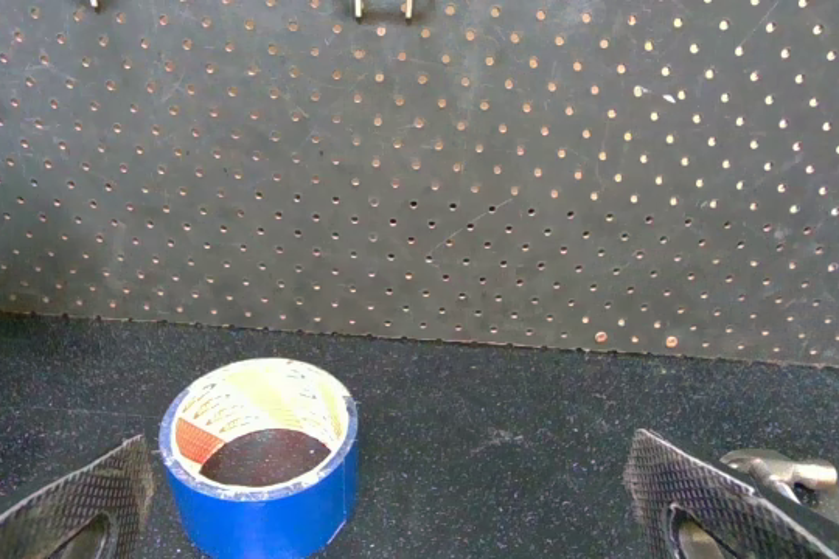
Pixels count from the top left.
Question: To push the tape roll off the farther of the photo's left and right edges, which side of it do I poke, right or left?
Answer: left

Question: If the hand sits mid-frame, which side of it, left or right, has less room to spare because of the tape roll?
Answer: left

